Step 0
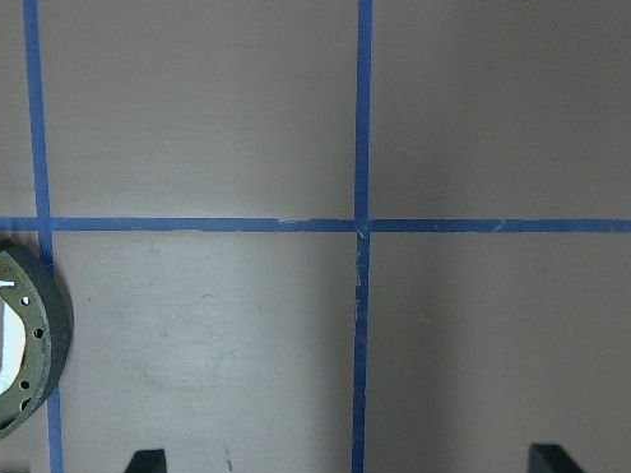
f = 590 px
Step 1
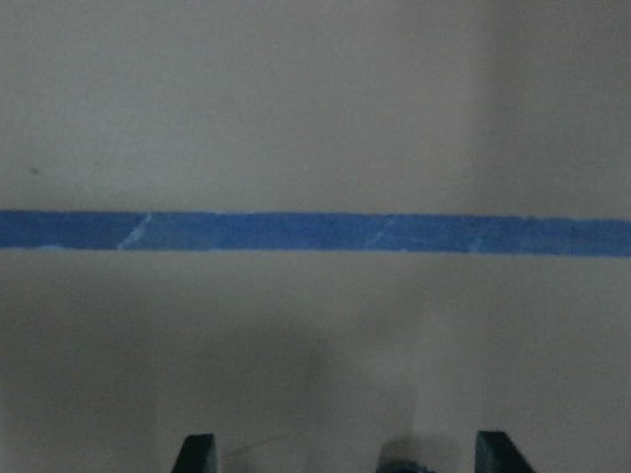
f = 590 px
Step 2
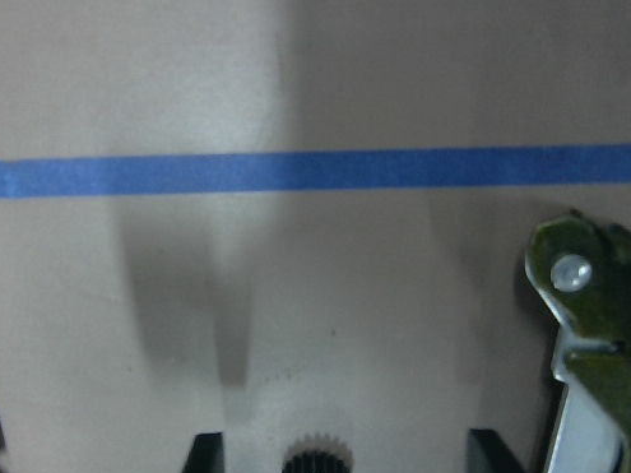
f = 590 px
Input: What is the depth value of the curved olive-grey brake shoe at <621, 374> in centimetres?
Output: I'd say 14.9cm.
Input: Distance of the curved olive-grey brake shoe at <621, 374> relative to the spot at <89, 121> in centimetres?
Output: ~14.6cm
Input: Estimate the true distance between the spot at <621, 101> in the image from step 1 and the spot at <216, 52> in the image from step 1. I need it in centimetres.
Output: Roughly 9.8cm.
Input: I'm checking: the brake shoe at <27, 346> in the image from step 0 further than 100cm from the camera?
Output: no
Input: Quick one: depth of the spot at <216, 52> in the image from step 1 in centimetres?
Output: Its depth is about 14.0cm.
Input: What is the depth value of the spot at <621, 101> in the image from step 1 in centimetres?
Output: I'd estimate 14.6cm.
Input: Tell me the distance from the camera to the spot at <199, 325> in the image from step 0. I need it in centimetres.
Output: About 45.3cm.
